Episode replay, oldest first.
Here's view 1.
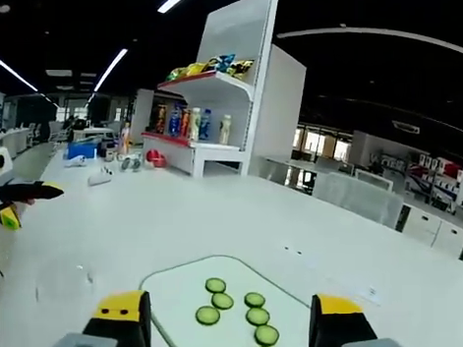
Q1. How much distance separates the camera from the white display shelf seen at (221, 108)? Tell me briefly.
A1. 50.6 inches from the camera.

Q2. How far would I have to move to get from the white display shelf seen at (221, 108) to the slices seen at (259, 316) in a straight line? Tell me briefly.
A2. Somewhere around 48.2 inches.

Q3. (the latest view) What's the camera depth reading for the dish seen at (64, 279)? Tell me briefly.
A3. Approximately 8.4 inches.

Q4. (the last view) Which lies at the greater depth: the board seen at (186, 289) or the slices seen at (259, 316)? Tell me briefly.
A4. The board, it's more distant.

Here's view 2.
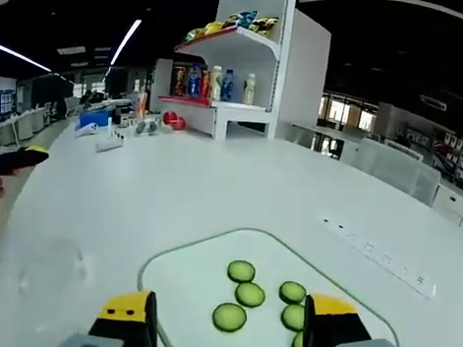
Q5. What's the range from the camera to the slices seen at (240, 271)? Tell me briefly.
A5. The camera is 8.6 inches from the slices seen at (240, 271).

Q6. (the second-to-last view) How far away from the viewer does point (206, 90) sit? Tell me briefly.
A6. It's about 47.7 inches away.

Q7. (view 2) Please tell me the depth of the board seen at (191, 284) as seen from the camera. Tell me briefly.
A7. Roughly 7.8 inches from the viewpoint.

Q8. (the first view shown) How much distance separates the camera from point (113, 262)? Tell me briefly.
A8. 11.6 inches or so.

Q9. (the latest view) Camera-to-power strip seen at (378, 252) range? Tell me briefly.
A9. About 11.2 inches from the camera.

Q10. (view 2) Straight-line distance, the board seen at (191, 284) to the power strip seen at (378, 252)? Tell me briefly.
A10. I'd say 12.6 inches.

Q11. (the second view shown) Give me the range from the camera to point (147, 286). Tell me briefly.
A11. I'd say 7.2 inches.

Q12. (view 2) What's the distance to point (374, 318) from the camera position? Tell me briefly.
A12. Point (374, 318) sits about 6.2 inches away.

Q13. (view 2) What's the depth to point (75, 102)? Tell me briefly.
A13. It's 189.1 inches away.

